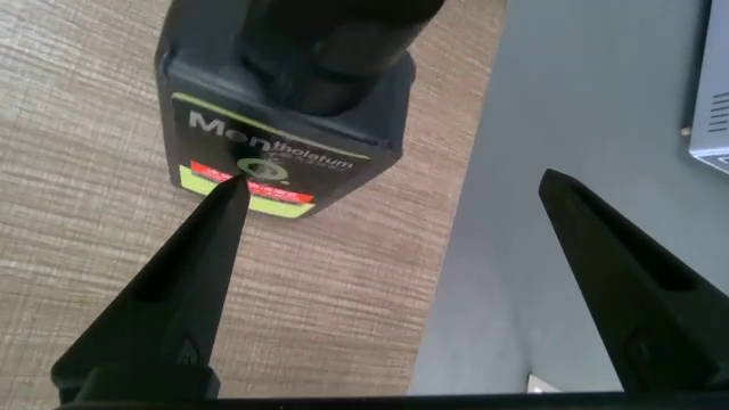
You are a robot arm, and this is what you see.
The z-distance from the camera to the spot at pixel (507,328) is 47.0 inches.
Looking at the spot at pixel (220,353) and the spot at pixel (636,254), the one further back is the spot at pixel (220,353).
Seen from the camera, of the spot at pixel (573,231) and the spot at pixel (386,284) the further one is the spot at pixel (386,284).
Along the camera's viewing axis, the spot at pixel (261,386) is 7.4 inches out.
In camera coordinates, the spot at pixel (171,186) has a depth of 6.7 inches.
